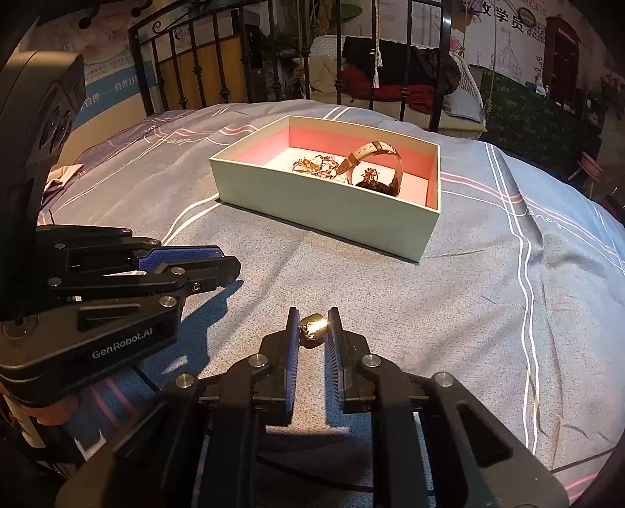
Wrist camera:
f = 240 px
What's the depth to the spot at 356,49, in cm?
105.6

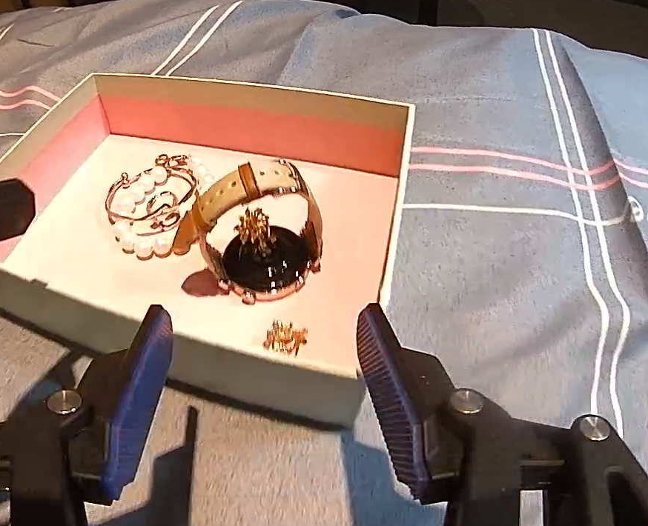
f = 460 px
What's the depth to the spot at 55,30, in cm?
36.7

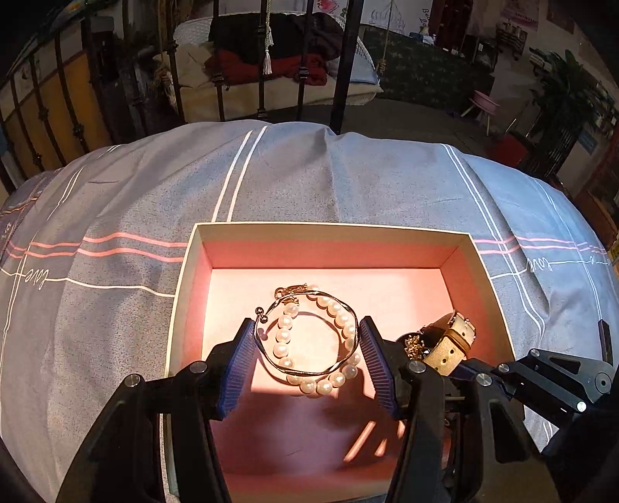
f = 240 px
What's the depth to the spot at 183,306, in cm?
11.2

